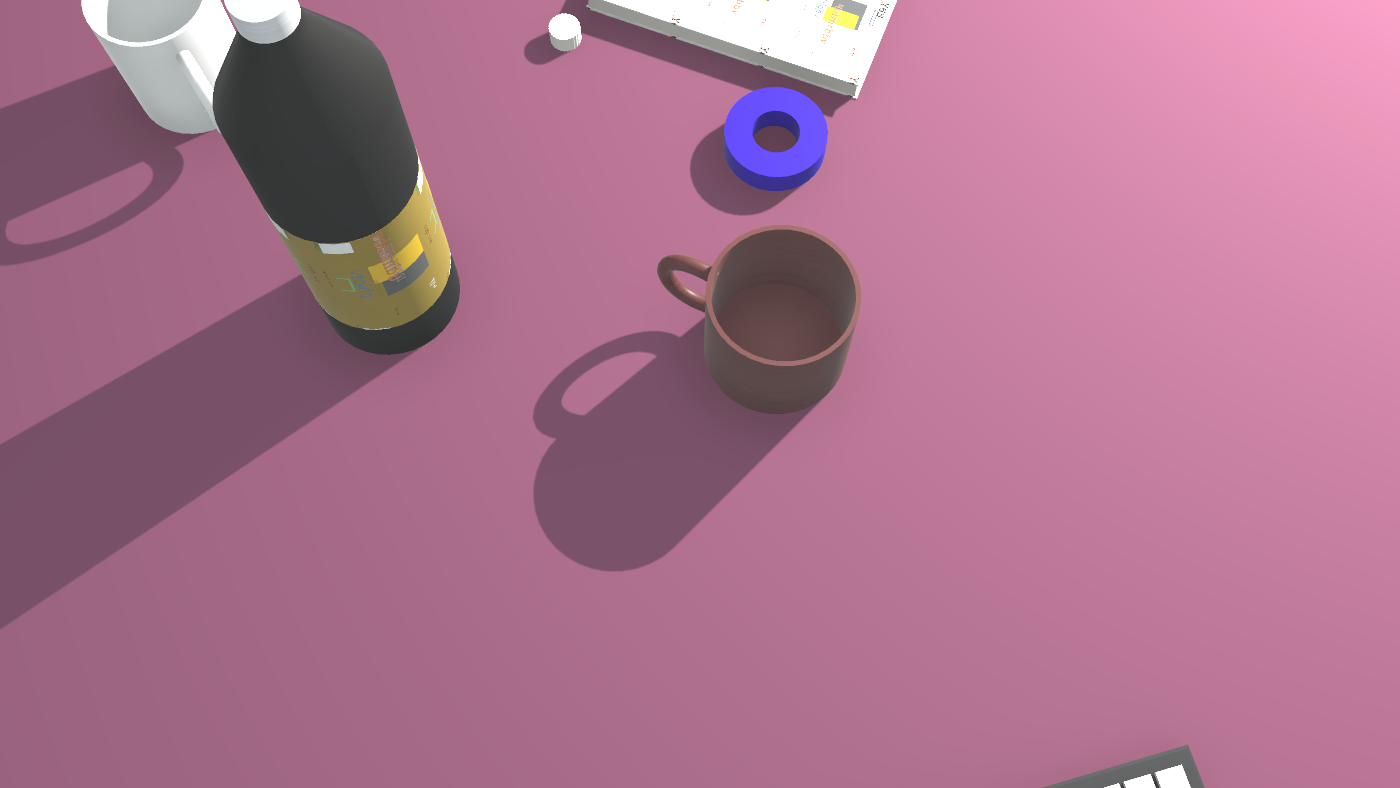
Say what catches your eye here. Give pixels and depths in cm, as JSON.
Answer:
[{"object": "bottle", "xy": [337, 173], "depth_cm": 69.9}, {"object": "cap", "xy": [565, 32], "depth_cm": 97.7}]

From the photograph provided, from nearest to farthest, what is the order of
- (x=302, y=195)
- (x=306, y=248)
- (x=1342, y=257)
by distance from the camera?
(x=302, y=195) < (x=306, y=248) < (x=1342, y=257)

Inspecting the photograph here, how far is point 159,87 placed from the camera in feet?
2.982

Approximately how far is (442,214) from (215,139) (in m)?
0.166

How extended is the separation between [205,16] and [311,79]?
269 mm

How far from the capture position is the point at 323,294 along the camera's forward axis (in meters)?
0.835

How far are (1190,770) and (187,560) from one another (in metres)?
0.599

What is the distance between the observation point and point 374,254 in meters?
0.782

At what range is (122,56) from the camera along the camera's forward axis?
88.2 centimetres

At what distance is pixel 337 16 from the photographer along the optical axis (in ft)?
3.268

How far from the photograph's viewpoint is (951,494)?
0.876 metres

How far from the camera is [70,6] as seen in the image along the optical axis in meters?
0.997

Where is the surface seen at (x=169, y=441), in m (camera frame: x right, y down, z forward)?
(-0.329, 0.029, 0.883)

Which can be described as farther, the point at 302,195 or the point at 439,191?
the point at 439,191

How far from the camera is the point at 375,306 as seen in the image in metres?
0.837

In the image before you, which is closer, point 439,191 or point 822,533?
point 822,533

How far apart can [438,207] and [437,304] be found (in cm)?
9.3

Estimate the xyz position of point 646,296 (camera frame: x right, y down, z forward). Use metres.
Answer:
(-0.035, -0.063, 0.922)
